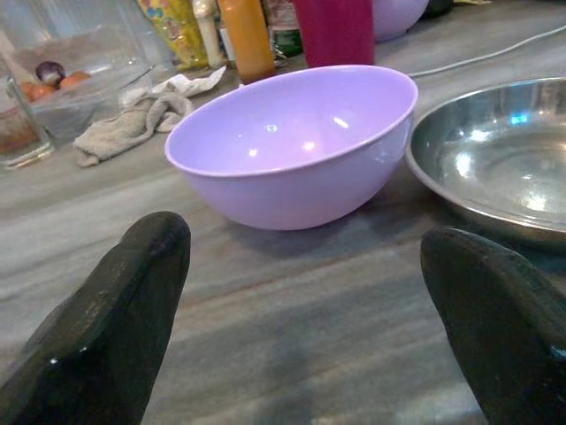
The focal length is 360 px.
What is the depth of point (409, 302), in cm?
16.4
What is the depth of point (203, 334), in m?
0.177
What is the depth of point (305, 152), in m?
0.259
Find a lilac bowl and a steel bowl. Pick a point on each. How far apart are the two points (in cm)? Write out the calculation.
Lilac bowl: at (289, 150), depth ≈ 26.1 cm
Steel bowl: at (488, 150), depth ≈ 22.4 cm
Offset across the image ≈ 12.4 cm
Depth offset = 26.1 - 22.4 = 3.7 cm
Total distance = √(offset across the image² + depth offset²) = √(12.4² + 3.7²) = 12.9 cm
